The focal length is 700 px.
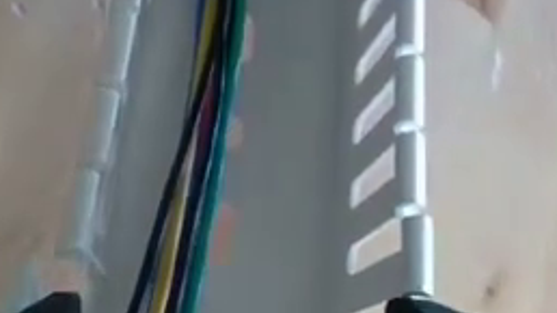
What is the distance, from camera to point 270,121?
0.641ft

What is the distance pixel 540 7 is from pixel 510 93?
1.66 inches

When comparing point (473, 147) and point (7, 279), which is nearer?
point (7, 279)

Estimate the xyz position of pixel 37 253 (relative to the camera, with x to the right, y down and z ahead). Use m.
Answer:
(-0.055, 0.022, 0.154)

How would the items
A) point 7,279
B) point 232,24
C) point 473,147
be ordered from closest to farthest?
point 7,279 → point 232,24 → point 473,147

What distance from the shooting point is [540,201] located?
0.254 m

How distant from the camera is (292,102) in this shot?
20.1 cm

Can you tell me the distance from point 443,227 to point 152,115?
0.103m

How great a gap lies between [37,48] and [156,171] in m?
0.042

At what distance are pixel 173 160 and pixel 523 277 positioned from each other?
13.4 cm

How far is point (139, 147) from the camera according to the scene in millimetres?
167

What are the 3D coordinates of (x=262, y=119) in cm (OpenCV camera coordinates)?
(-0.5, -1.0, 19.4)

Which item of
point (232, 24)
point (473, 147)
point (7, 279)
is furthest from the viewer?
point (473, 147)

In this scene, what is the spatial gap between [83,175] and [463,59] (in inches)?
5.62

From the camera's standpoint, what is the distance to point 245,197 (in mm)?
185

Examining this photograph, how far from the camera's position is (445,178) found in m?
0.231

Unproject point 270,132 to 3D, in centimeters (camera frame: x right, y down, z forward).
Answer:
(-0.3, -0.6, 19.4)

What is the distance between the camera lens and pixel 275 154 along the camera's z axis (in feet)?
0.635

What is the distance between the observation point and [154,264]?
0.149m

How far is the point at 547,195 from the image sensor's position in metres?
0.256

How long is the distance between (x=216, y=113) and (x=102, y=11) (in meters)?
0.043
